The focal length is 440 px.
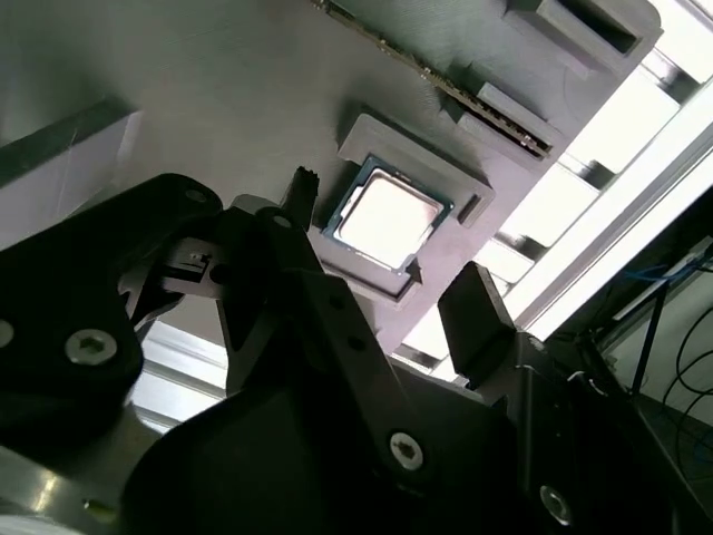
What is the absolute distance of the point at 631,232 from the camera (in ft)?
0.628

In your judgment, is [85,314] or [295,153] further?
[295,153]

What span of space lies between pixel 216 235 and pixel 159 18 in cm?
8.6

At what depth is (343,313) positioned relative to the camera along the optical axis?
0.291 feet

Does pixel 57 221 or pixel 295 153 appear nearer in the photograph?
pixel 57 221

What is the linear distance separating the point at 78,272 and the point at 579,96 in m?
0.162

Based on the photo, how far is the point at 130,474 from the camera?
58 millimetres

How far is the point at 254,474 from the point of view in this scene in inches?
2.38

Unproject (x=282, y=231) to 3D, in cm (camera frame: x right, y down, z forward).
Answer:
(-1.8, -0.8, 11.2)

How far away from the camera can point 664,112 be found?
6.46 inches

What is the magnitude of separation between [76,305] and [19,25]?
13.2 centimetres

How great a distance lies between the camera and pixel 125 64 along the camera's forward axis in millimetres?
149

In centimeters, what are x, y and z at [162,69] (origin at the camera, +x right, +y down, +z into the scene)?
(-6.6, -6.7, 15.0)

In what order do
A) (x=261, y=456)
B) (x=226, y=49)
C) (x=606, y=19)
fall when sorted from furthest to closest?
(x=226, y=49) > (x=606, y=19) > (x=261, y=456)

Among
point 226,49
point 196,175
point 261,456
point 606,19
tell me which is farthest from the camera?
point 196,175

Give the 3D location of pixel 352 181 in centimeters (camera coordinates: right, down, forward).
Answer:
(-0.1, -3.2, 17.2)

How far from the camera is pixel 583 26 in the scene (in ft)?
0.397

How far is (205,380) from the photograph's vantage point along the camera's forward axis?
24.4 cm

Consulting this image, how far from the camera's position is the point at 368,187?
0.522 ft

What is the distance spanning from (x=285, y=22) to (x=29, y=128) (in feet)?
0.342

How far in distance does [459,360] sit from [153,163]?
0.133 m
